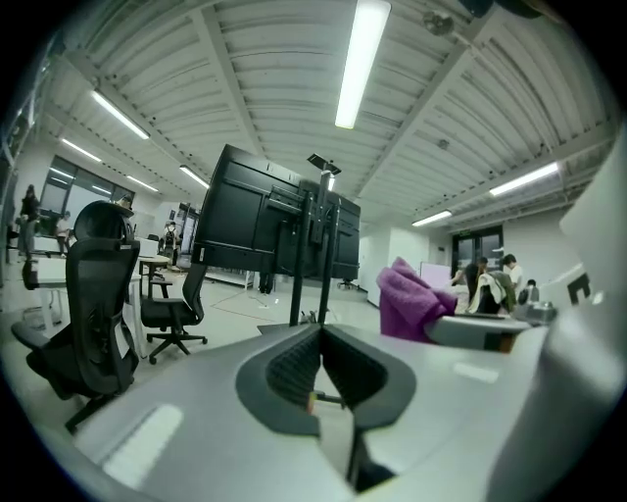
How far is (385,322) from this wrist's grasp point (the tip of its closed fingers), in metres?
0.091

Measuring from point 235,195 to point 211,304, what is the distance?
2.712 m

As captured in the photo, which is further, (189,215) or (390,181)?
(189,215)

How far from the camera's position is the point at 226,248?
658mm

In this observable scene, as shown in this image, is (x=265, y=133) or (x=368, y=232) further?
(x=368, y=232)

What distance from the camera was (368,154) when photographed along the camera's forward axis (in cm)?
204.0

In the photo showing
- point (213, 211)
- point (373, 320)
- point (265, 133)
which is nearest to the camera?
point (213, 211)

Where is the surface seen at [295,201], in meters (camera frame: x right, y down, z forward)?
(-0.121, -0.280, 0.821)

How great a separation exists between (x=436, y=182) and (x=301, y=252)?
308.6 cm

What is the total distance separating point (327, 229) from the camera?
98.5cm

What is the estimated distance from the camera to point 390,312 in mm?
151

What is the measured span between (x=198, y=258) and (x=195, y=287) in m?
0.829

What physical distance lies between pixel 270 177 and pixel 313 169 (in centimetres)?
221.6

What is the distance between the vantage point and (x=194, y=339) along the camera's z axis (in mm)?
1271

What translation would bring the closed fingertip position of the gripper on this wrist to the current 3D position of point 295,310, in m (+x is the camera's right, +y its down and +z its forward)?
(-0.123, 0.276, 0.659)

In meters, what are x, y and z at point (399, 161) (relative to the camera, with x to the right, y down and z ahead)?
(1.352, -1.455, 2.023)

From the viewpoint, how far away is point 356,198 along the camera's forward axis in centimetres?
328.1

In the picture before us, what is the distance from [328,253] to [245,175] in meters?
0.680

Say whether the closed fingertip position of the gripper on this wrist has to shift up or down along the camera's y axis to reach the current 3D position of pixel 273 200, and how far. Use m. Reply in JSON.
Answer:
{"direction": "up", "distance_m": 0.316}

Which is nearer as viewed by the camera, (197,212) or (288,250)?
(288,250)

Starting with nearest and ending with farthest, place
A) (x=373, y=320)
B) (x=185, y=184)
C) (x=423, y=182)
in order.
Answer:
(x=423, y=182) < (x=373, y=320) < (x=185, y=184)

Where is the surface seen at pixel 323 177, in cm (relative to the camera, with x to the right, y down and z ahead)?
(4.9, -49.0, 94.4)

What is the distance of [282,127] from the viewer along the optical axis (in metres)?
1.749

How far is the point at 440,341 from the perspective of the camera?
4.18 inches

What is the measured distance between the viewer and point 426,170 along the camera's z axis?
2011 mm

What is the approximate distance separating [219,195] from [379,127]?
79.65 inches

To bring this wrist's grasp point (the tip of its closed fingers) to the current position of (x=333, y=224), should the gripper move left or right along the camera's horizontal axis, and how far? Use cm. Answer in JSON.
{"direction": "right", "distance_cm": 10.2}
